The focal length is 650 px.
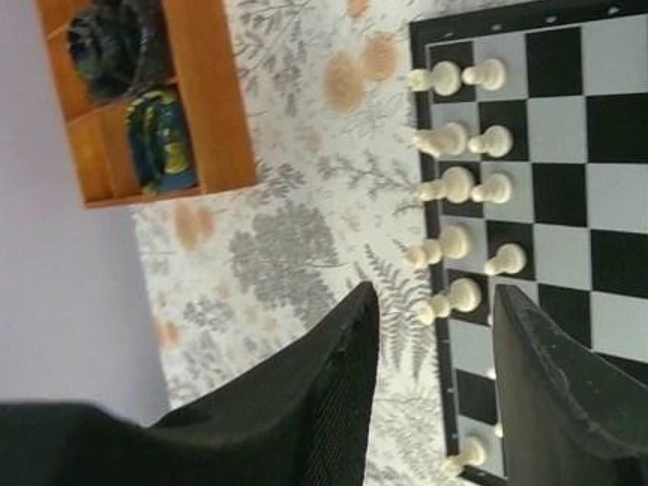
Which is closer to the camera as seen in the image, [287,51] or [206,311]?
[287,51]

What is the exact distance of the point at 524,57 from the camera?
302 millimetres

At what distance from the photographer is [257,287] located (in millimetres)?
579

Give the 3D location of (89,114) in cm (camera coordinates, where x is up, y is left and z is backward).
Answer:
(12.1, 21.5, -65.0)

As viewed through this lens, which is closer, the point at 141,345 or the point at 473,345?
the point at 473,345

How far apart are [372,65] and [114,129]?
0.303 metres

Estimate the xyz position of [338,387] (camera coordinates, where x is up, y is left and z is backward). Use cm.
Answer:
(-2.0, -0.2, -9.2)

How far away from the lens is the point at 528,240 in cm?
32.4

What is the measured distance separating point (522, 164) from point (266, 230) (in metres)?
0.274

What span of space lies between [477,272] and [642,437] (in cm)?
29.9

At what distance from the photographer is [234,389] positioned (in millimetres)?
90

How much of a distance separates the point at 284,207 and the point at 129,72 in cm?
16.1

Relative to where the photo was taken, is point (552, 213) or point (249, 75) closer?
point (552, 213)

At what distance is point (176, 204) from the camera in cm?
66.0

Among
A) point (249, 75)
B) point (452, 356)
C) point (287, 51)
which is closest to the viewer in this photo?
point (452, 356)

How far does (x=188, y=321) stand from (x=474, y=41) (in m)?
0.471

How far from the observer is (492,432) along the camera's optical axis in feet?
1.229

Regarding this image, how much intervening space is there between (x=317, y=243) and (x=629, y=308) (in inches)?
10.14

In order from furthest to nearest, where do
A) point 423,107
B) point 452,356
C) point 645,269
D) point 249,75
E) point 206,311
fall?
point 206,311, point 249,75, point 452,356, point 423,107, point 645,269

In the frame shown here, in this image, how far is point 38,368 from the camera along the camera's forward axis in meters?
0.742

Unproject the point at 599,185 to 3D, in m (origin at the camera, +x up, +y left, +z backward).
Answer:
(0.027, -0.128, -0.285)

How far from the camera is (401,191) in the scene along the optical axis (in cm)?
41.4

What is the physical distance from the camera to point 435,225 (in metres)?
0.374
